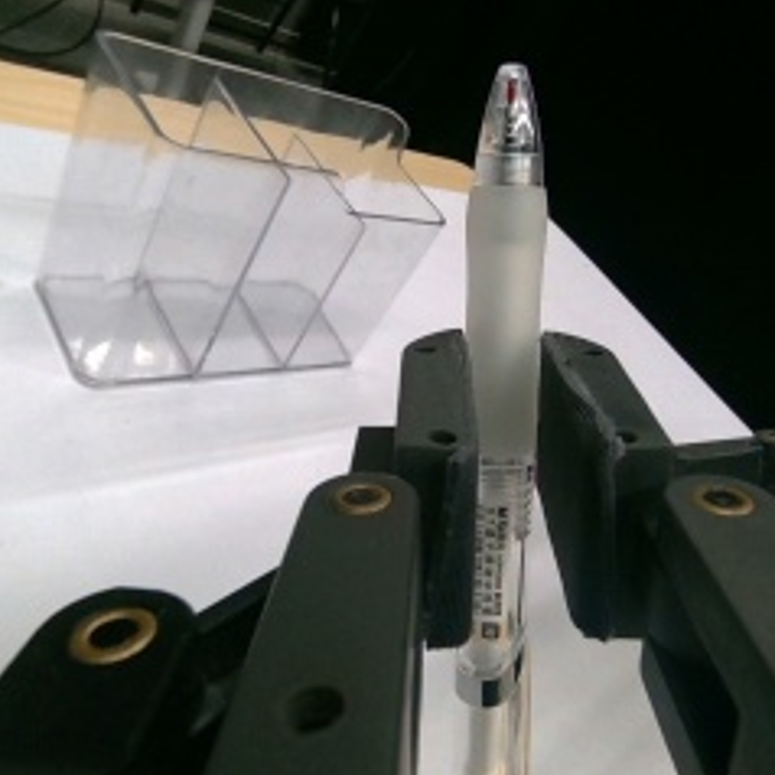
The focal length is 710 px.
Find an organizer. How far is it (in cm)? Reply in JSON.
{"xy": [223, 242], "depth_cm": 23.2}
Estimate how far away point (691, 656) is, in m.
0.072
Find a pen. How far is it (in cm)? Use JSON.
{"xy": [506, 271], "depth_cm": 9.8}
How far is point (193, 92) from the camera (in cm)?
24.1
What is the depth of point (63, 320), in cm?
25.8
